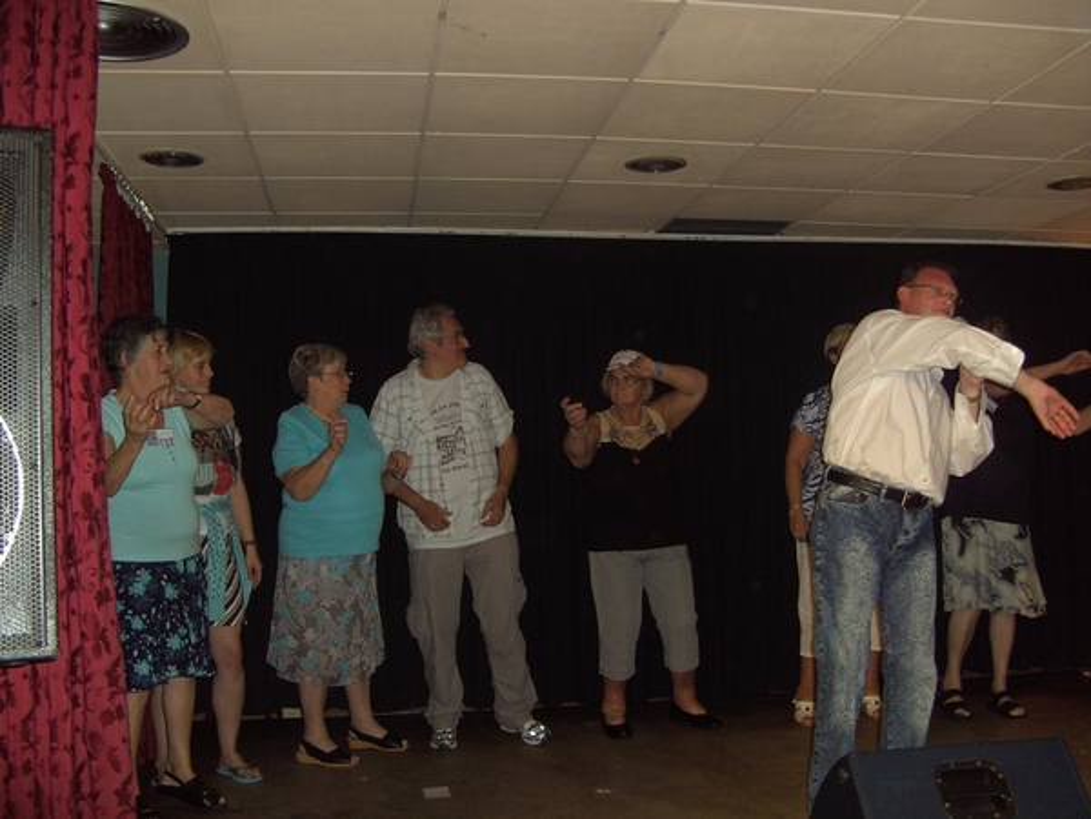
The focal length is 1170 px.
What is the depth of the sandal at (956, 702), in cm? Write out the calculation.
Edges: (937, 703), (966, 704)
Real size ≈ 12.4 cm
Size in pixels = √((966 − 937)² + (704 − 703)²) = 29 px
Depth = focal length × real size / size in pixels = 1170 × 12.4 / 29 = 500.3 cm
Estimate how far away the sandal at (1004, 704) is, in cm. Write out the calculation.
Edges: (990, 695), (1025, 716)
Real size ≈ 16.9 cm
Size in pixels = √((1025 − 990)² + (716 − 695)²) = 41 px
Depth = focal length × real size / size in pixels = 1170 × 16.9 / 41 = 482.3 cm
